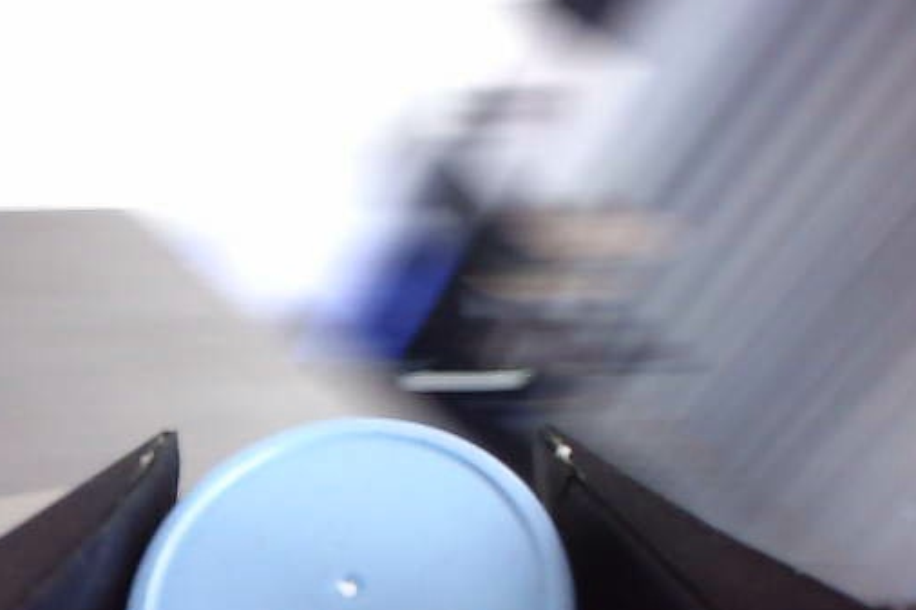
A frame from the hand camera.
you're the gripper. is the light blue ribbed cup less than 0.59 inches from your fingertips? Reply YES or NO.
NO

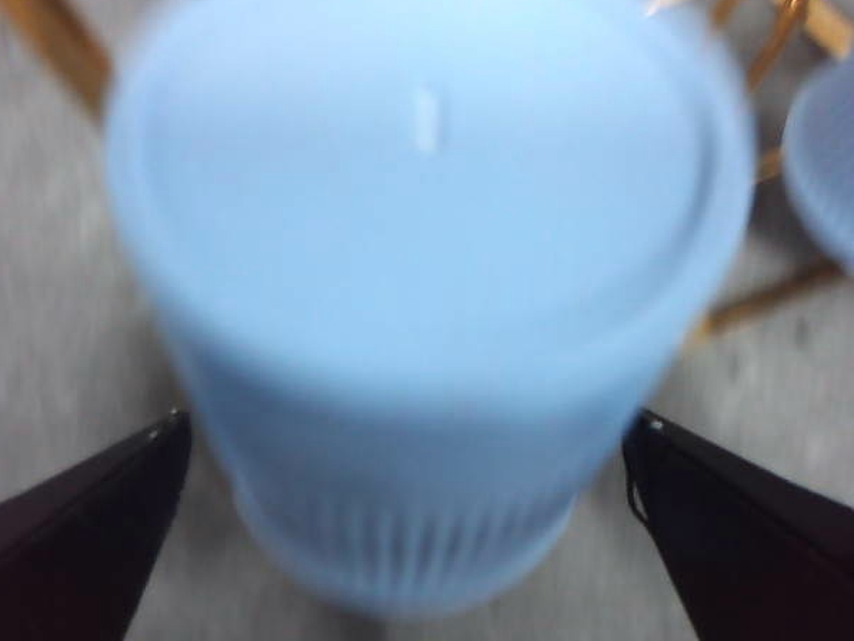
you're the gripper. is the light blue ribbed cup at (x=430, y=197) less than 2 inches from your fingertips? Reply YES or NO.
NO

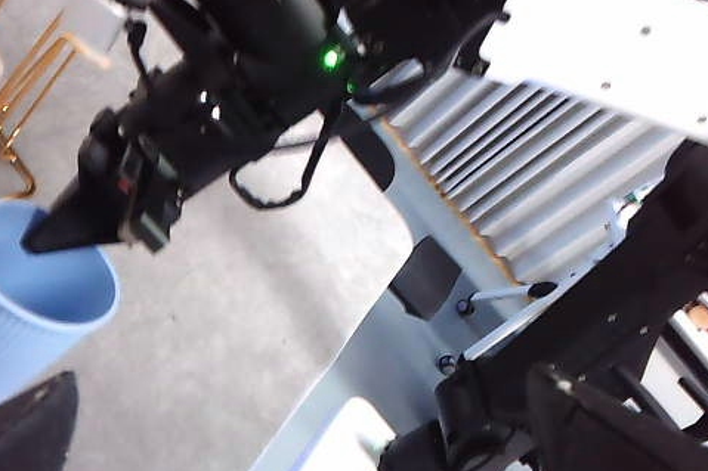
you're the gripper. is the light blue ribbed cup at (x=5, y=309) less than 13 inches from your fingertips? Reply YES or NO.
YES

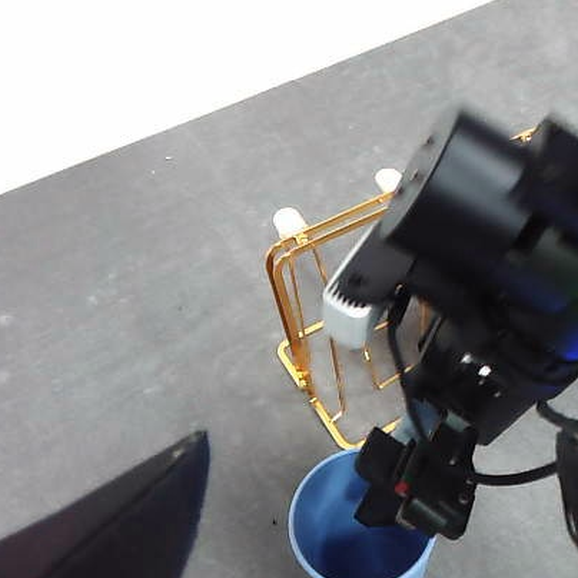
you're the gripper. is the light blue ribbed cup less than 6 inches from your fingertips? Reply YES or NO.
NO

